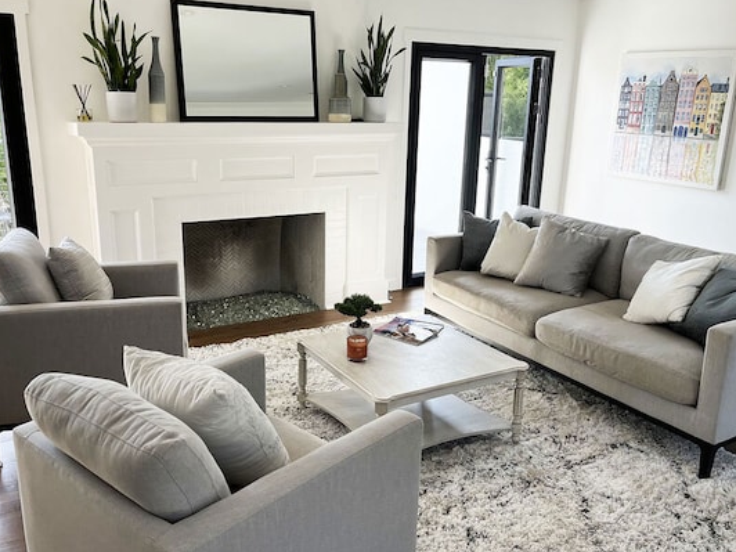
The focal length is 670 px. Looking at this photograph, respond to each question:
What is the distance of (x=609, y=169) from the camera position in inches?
221

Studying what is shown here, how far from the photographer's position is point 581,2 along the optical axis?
18.7ft

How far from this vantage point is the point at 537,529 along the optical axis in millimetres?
2450

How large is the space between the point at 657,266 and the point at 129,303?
2.59 m

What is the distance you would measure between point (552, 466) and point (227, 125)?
9.02 ft

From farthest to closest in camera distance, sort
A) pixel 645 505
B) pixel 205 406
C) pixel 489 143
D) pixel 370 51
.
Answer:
pixel 489 143 > pixel 370 51 > pixel 645 505 > pixel 205 406

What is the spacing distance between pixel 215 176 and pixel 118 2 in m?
1.15

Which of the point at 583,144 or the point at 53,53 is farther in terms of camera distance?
the point at 583,144

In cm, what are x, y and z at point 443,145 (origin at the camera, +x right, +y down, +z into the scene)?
(62, -108, 553)

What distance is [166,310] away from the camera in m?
2.84

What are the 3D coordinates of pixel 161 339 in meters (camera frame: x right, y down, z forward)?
(-0.89, 0.27, 2.86)

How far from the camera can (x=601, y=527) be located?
97.2 inches

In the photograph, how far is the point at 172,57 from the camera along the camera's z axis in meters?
4.15

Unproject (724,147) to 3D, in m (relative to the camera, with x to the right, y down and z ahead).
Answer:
(2.51, -0.91, 4.72)

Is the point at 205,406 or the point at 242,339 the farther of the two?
the point at 242,339

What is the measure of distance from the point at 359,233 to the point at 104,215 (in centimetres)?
179

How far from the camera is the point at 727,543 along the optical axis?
2.40m

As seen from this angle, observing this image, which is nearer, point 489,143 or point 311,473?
point 311,473

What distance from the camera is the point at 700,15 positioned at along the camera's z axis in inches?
190

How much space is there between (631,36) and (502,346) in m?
3.05

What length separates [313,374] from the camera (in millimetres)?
3730

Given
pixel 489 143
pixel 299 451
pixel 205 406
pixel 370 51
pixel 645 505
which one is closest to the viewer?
pixel 205 406

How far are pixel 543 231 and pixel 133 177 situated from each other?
2.48 m
